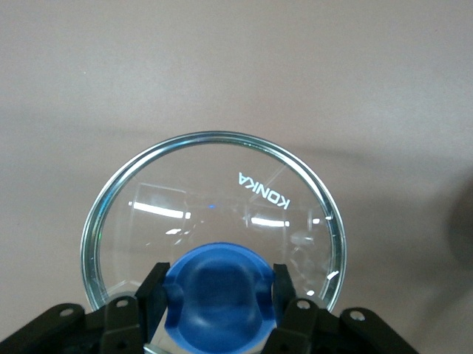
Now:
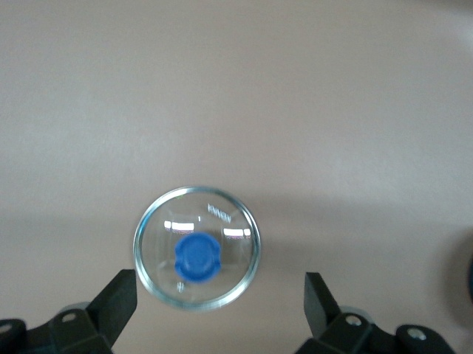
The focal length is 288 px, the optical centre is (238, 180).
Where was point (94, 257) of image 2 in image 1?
[87, 184]
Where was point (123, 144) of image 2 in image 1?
[102, 75]
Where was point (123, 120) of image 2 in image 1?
[99, 49]
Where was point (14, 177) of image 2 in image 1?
[10, 110]
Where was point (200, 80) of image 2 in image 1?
out of view
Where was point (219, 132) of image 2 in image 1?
[197, 58]
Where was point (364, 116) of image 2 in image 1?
[365, 31]
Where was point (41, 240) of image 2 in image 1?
[42, 168]
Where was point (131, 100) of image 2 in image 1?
[106, 27]
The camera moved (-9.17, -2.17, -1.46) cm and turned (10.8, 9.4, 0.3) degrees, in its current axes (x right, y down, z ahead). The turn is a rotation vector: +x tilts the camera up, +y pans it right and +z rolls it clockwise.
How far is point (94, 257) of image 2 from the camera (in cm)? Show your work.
In image 1: (87, 184)
Lens distortion: small
With the camera's turn undone = (87, 184) rotated by (-10.8, -9.4, -0.3) degrees = (16, 244)
Disparity in x = 16 − 94 = -78 px
Pixels from centre = 16 − 238 = -222 px
Depth = (focal length × move right − pixels from centre × move ahead) / disparity = (288 × (-9.17) − (-222) × (-1.46)) / (-78) = (-2640.96 − 324.12) / (-78) = -2965.08 / (-78) = 38.0 cm
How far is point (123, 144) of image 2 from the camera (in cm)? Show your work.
In image 1: (102, 75)
Lens distortion: small
With the camera's turn undone = (102, 75) rotated by (-10.8, -9.4, -0.3) degrees = (47, 127)
Disparity in x = 47 − 123 = -76 px
Pixels from centre = 47 − 238 = -191 px
Depth = (focal length × move right − pixels from centre × move ahead) / disparity = (288 × (-9.17) − (-191) × (-1.46)) / (-76) = (-2640.96 − 278.86) / (-76) = -2919.82 / (-76) = 38.4 cm
